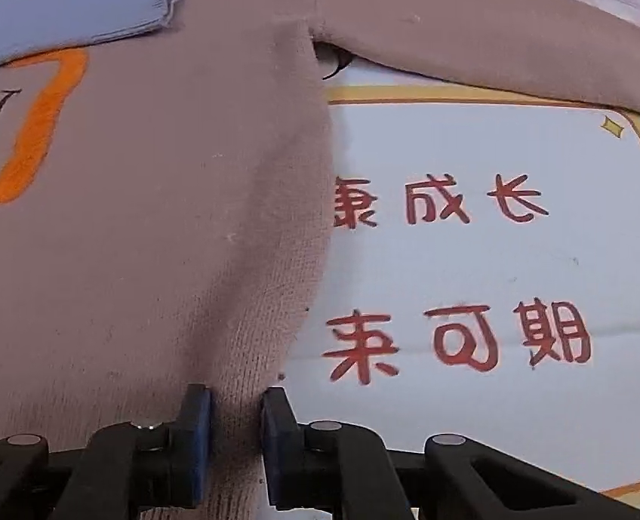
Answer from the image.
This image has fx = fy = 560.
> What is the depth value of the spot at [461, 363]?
18.4cm.
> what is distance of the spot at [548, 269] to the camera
20.9cm.
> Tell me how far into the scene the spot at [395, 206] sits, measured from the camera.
22.4cm.
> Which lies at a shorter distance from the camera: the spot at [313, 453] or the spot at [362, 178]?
The spot at [313, 453].
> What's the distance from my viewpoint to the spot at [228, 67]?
26.5cm.
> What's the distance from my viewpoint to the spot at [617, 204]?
23.2cm.
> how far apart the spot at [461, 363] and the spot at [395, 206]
7.0cm.
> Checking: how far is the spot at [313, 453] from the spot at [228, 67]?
21.8cm.
